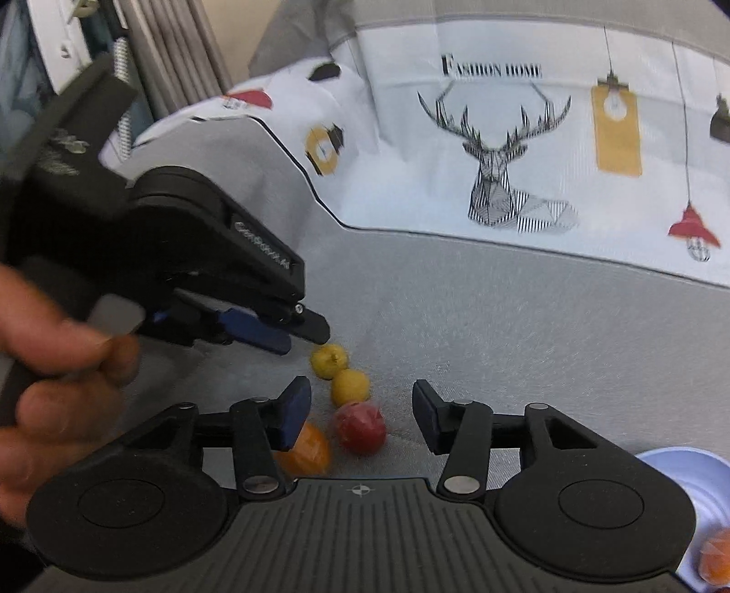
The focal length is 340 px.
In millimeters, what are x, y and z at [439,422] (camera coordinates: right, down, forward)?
(23, 35, 96)

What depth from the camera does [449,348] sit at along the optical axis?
9.69 inches

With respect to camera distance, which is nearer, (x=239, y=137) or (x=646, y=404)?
(x=646, y=404)

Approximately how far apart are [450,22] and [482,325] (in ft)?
1.220

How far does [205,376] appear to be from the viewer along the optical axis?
271 millimetres

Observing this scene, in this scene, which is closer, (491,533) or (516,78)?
(491,533)

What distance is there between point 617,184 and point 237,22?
861mm

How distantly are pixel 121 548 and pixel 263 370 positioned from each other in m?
0.241

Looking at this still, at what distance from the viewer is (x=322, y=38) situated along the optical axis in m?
0.447

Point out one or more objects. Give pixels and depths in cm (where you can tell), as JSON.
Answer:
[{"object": "orange fruit", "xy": [307, 449], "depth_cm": 18.7}, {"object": "red fruit", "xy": [362, 434], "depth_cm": 19.4}, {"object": "blue plate", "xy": [675, 461]}]

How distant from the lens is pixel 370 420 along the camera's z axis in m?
0.198

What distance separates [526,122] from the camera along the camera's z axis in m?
0.330

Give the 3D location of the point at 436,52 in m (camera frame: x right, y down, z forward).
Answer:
(0.094, -0.315, 0.338)

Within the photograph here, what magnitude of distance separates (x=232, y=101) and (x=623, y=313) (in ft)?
1.463

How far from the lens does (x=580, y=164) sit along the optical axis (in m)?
0.305

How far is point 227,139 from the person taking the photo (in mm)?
274

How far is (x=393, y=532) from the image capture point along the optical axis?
4.4cm

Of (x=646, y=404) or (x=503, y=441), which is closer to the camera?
(x=503, y=441)
